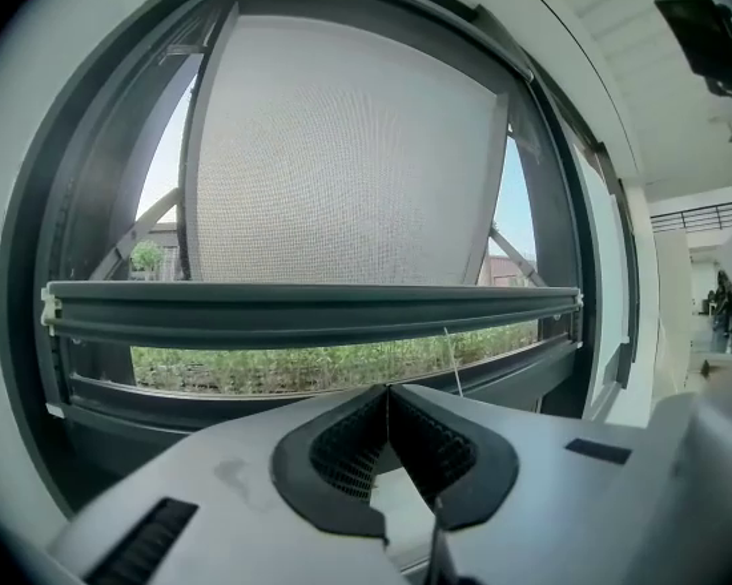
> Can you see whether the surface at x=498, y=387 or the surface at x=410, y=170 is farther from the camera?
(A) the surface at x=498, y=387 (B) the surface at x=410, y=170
B
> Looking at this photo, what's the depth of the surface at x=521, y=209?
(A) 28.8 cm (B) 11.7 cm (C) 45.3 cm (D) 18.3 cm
C
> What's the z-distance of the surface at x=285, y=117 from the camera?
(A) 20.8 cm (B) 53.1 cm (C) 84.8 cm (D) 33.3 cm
D
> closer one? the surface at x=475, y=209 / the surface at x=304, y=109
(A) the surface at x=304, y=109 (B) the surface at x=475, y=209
A
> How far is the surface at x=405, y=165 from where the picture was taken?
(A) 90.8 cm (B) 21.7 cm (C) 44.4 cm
C
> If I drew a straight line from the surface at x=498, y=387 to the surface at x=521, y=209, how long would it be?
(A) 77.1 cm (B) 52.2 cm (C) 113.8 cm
B
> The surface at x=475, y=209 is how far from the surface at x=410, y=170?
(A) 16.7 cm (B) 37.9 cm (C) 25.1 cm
C
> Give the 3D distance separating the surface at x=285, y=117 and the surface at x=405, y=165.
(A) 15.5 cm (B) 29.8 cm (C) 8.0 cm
B
